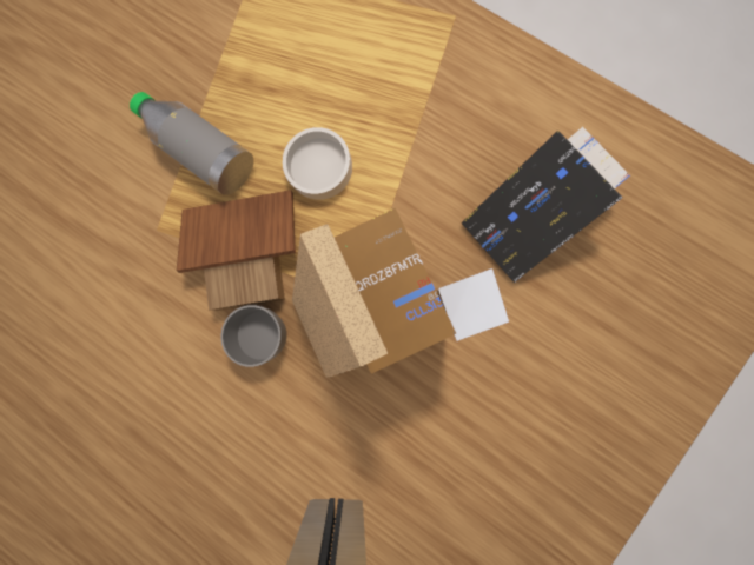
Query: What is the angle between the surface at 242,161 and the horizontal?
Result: Roughly 90°.
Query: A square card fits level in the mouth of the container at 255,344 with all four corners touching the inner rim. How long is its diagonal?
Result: Roughly 6.7 centimeters.
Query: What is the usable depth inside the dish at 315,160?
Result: Roughly 2.2 centimeters.
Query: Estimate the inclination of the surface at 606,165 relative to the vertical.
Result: Roughly 90°.
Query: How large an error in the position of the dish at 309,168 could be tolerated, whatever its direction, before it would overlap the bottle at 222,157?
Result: Roughly 3.9 centimeters.
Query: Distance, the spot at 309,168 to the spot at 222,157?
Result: Roughly 10.7 centimeters.
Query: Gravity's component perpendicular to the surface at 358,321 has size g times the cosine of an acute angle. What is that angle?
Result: Roughly 18°.
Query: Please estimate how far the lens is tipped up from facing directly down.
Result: Roughly 7°.
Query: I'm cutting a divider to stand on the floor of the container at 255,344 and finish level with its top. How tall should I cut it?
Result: Roughly 3.8 centimeters.
